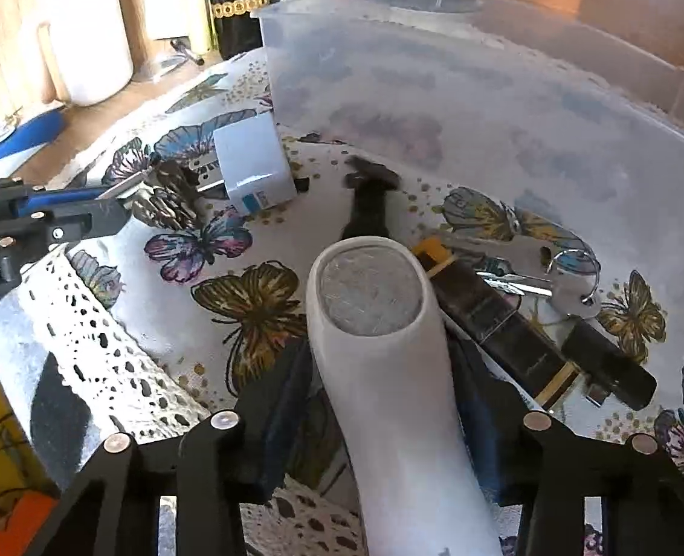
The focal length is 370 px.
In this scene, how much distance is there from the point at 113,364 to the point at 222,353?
47 mm

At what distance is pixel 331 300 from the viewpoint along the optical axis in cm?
10.5

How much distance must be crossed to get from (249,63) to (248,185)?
19.7 centimetres

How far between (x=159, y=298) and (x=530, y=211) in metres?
0.170

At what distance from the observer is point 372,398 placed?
8.8 cm

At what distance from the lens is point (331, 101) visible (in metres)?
0.178

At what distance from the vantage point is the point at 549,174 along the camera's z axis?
139 mm

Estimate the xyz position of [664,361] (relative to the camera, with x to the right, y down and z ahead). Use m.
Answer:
(0.131, 0.037, 0.109)

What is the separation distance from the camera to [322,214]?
165 millimetres

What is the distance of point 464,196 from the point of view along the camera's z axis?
167 millimetres

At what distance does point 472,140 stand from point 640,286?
10.5 cm

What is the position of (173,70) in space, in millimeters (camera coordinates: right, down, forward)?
(-186, -216, 325)

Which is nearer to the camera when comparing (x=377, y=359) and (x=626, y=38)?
(x=377, y=359)

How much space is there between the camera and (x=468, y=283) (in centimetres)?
12.7

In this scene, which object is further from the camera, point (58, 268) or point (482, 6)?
point (482, 6)

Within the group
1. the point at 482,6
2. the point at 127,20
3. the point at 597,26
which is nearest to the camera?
the point at 482,6

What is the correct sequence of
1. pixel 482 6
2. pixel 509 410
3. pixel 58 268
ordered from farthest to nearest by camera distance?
pixel 482 6, pixel 58 268, pixel 509 410

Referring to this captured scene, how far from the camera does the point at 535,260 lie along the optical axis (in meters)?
0.142

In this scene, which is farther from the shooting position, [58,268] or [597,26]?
[597,26]

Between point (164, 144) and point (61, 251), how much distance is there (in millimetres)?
93

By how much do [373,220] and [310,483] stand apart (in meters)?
0.108

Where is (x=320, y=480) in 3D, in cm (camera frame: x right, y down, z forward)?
(-0.7, 6.0, 9.9)

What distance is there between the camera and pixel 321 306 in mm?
105
